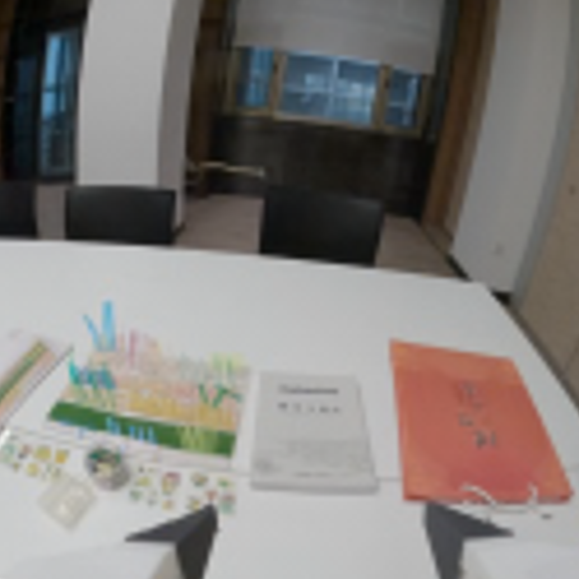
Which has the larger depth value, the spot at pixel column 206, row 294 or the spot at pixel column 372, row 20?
the spot at pixel column 372, row 20
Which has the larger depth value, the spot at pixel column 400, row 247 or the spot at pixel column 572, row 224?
the spot at pixel column 400, row 247
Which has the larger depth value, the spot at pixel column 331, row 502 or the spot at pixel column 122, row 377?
the spot at pixel column 122, row 377
